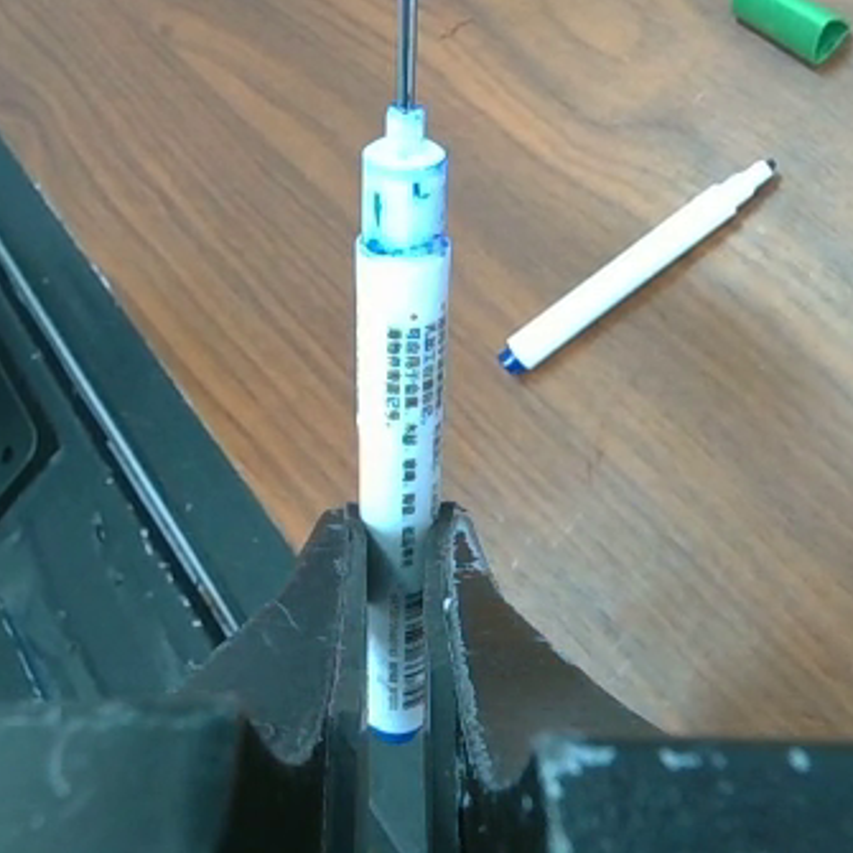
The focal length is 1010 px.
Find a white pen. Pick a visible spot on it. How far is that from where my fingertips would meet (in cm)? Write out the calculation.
Where the fingertips would meet: pixel (397, 536), depth ≈ 14.9 cm
White pen: pixel (719, 202), depth ≈ 25.2 cm
Ahead = object depth - fingertip depth = 25.2 - 14.9 = 10.3 cm
Right of the fingertips ≈ 8.0 cm
Down from the fingertips ≈ -7.2 cm
Straight-line distance = √(ahead² + right² + down²) = √(10.3² + 8.0² + (-7.2)²) = 14.9 cm
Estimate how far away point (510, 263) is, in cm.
28.4
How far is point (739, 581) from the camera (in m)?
0.23
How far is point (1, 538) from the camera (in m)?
0.35
